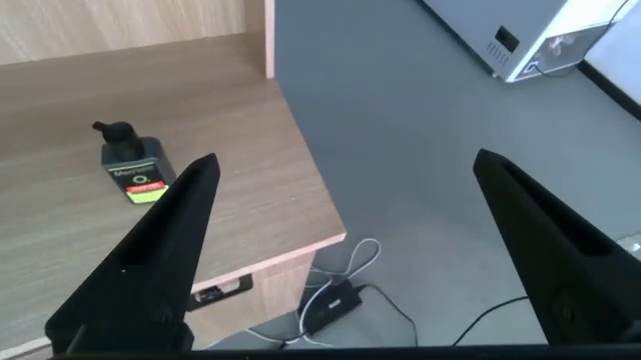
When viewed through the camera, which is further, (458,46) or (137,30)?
(458,46)

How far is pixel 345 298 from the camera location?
1122mm

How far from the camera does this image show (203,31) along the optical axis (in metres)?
0.651

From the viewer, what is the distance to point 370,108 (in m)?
1.620

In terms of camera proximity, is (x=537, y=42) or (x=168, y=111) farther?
(x=537, y=42)

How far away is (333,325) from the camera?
42.83 inches

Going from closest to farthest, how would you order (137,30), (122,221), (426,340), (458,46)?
1. (122,221)
2. (137,30)
3. (426,340)
4. (458,46)

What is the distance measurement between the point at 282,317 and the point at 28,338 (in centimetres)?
80.4

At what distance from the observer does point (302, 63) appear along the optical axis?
173.7 centimetres

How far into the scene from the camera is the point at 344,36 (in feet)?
6.199

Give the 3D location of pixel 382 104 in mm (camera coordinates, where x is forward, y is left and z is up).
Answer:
(1647, -313, 372)

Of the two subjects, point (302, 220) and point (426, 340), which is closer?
point (302, 220)

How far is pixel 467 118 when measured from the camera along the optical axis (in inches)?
66.05

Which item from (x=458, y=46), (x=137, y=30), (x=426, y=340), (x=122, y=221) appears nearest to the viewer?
(x=122, y=221)

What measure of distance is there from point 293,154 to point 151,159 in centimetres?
22.1

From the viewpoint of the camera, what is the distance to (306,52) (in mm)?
1788

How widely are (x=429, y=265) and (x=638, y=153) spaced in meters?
1.456

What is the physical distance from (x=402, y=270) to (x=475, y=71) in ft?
4.353

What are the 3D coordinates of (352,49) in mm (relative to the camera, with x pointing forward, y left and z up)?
(1834, -180, 725)

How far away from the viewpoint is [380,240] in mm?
1263

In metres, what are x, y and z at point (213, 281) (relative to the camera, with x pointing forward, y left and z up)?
(0.434, 0.141, -0.138)

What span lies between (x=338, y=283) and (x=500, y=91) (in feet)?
4.767

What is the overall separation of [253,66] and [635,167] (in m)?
2.055
